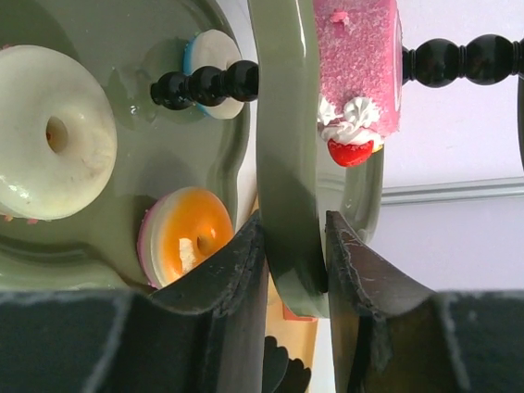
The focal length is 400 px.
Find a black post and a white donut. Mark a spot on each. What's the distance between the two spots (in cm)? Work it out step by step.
Black post: at (473, 57), depth ≈ 15.9 cm
White donut: at (24, 133), depth ≈ 15.8 cm
Offset across the image ≈ 18.3 cm
Depth offset = 15.9 - 15.8 = 0.1 cm
Distance = √(offset across the image² + depth offset²) = √(18.3² + 0.1²) = 18.3 cm
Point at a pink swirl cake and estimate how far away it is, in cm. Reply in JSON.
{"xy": [358, 50], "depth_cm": 13.4}
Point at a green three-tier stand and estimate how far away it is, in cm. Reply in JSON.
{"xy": [281, 88], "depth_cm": 11.0}
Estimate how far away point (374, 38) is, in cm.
13.4
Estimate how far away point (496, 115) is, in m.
0.57
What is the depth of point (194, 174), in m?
0.29
